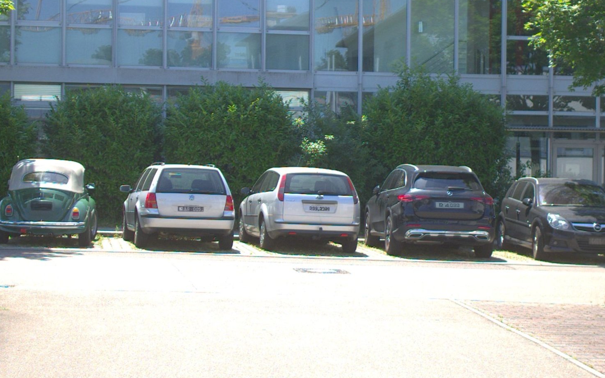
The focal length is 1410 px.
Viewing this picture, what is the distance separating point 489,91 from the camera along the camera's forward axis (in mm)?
35035

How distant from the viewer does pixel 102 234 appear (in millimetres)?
24234

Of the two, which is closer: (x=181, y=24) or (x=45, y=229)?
(x=45, y=229)

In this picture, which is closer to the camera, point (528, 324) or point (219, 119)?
point (528, 324)

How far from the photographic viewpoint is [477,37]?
119ft

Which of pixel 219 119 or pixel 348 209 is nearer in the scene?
pixel 348 209

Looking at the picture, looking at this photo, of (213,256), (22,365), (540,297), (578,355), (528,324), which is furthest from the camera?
(213,256)

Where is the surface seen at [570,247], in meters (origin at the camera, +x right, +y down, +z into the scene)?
(4.65, 1.02, 24.55)

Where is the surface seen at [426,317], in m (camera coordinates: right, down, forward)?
(1.28, 1.32, 14.56)

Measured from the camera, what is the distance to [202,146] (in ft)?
98.8

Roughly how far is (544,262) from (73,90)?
1381 centimetres

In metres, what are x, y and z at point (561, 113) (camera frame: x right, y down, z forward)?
(6.46, -1.86, 35.18)

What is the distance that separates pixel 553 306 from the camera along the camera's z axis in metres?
16.8

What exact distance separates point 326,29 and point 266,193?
339 inches

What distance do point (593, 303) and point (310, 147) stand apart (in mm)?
13036

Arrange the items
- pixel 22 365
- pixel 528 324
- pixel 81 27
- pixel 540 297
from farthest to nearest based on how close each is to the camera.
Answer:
pixel 81 27
pixel 540 297
pixel 528 324
pixel 22 365

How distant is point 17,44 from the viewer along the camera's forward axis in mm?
33494

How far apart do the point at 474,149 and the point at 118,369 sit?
20.9 m

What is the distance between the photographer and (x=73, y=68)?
33453mm

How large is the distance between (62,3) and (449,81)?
938cm

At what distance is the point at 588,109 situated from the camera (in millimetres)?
37573

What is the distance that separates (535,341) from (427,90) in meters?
18.7

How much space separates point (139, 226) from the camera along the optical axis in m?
27.0
